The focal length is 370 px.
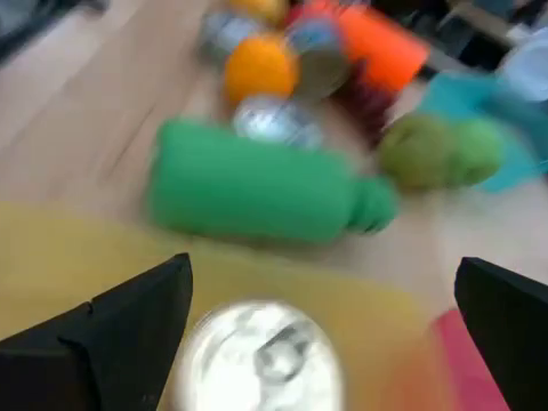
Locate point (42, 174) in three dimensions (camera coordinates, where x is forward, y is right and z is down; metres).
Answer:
(0.245, -0.152, -0.021)

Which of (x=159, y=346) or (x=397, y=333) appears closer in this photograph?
(x=159, y=346)

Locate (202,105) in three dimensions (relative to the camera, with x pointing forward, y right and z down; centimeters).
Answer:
(35.9, -6.9, -9.7)

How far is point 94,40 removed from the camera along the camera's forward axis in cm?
35.7

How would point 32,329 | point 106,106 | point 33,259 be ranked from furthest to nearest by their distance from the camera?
point 106,106, point 33,259, point 32,329

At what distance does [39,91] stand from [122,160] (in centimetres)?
8.8

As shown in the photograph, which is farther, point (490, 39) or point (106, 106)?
point (490, 39)

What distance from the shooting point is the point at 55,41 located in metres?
0.332

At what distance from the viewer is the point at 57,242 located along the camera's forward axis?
22.1 centimetres

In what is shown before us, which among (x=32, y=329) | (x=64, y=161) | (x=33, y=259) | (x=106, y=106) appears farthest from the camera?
(x=106, y=106)

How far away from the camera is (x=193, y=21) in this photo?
459mm

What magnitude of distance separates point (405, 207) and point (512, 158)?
180 mm

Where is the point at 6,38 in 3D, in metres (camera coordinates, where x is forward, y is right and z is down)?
(0.311, -0.223, -0.139)

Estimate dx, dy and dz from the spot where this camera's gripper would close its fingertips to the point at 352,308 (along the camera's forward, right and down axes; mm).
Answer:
(166, 45, 59)

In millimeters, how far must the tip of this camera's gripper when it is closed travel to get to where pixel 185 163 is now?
131

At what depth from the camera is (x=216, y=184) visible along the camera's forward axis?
0.221 metres

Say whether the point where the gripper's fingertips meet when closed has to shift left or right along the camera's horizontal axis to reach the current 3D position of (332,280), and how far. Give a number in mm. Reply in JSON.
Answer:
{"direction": "right", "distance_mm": 32}

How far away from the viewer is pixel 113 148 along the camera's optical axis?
0.282 meters

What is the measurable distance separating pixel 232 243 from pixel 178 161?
82mm

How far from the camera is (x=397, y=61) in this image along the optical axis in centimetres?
52.4

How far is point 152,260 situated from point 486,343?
19.6 cm

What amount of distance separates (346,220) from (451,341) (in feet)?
0.392

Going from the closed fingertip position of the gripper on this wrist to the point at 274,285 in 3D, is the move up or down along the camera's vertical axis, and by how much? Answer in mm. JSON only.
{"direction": "down", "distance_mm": 38}

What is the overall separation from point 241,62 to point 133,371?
31.6 centimetres

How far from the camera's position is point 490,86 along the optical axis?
636mm

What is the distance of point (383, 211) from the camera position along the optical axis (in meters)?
0.279
